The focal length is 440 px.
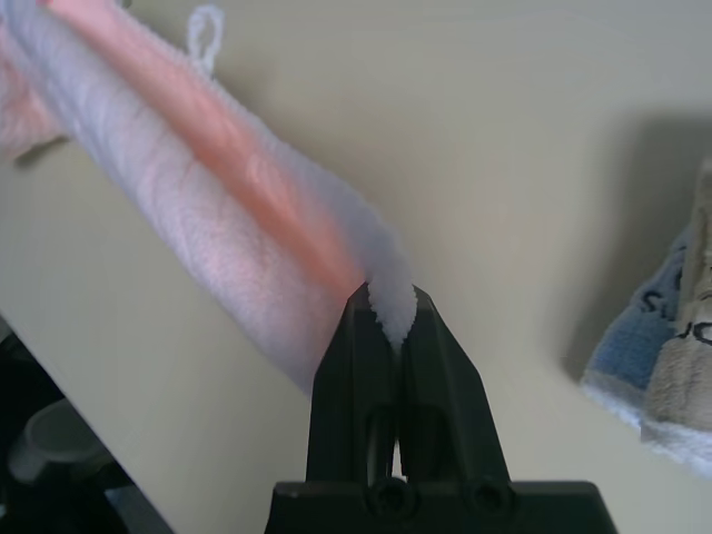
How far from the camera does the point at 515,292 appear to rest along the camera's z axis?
0.840ft

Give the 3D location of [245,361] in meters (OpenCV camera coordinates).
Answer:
(-0.074, 0.066, 0.308)

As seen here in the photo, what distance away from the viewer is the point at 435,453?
0.082m

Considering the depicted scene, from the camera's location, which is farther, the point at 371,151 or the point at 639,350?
the point at 371,151

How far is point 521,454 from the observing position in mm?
235

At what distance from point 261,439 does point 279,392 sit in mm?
33

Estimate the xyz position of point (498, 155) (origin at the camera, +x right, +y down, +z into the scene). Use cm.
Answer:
(9.5, -7.1, 28.0)

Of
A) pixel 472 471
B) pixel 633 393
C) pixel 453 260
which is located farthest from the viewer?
pixel 453 260

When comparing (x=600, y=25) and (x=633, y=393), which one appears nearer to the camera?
(x=633, y=393)

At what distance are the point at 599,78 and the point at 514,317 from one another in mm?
158

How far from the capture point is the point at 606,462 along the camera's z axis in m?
0.224

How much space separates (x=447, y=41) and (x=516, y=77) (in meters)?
0.060

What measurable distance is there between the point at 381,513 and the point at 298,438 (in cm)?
23.5

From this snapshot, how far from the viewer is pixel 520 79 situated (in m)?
0.287

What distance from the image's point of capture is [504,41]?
29.8 cm

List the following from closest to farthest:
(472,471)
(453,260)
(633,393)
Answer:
(472,471) < (633,393) < (453,260)

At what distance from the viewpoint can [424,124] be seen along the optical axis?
30.6 centimetres

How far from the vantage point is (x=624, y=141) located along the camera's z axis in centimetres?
25.3

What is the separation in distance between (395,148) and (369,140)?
21 millimetres

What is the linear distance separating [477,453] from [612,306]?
0.671 feet

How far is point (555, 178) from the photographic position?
26.2 centimetres

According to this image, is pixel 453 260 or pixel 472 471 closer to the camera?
pixel 472 471

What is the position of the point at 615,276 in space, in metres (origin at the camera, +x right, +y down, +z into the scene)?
(0.146, 0.005, 0.239)
